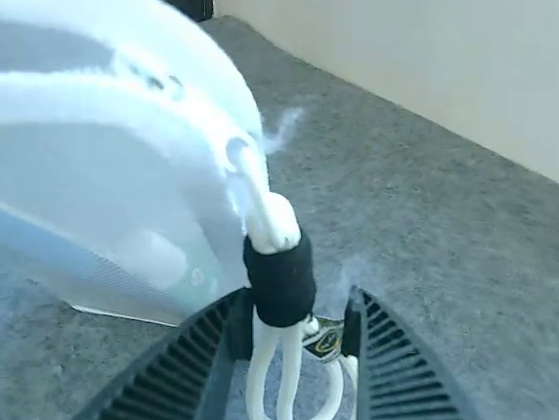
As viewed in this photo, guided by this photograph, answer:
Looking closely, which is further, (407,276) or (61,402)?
(407,276)

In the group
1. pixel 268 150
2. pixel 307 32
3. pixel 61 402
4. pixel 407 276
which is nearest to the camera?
pixel 61 402

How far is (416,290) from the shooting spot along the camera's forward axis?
247 millimetres

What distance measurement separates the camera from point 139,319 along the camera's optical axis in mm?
221

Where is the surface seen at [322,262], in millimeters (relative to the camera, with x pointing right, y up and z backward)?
(26, -31, -259)

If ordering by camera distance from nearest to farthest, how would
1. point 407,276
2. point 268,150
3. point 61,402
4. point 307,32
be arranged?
point 61,402, point 407,276, point 268,150, point 307,32

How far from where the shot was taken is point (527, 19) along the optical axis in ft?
1.092

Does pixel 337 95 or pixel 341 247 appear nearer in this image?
pixel 341 247

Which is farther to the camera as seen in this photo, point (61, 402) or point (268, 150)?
point (268, 150)

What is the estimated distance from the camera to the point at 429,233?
282mm

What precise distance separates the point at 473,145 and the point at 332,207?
6.14 inches

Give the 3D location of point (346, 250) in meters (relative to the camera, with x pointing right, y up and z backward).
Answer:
(0.041, -0.024, -0.268)

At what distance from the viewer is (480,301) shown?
0.244 metres

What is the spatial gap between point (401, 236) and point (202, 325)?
0.638ft

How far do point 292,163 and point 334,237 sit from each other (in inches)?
3.25

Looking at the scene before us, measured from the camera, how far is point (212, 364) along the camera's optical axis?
0.323ft

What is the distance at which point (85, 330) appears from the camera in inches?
8.70

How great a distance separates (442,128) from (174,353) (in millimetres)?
352

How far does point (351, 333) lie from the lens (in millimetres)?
119

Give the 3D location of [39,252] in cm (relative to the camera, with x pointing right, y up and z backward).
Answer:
(-8.7, -1.5, -16.1)

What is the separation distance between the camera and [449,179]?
0.330 metres

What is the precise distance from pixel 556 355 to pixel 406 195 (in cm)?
13.4

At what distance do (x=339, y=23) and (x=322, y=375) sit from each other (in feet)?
1.242
